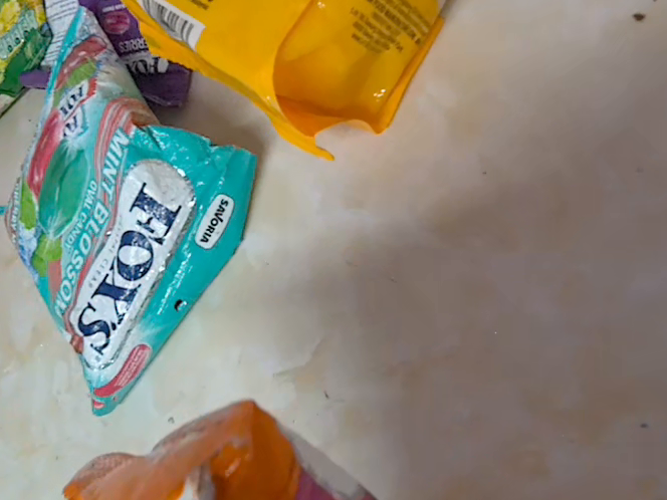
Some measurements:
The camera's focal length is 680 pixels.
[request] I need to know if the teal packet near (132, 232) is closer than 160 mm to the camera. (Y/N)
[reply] N
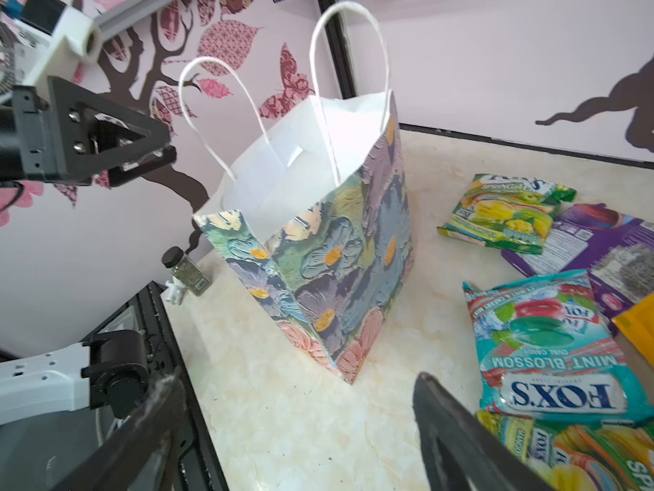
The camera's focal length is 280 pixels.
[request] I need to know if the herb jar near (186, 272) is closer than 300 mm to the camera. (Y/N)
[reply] N
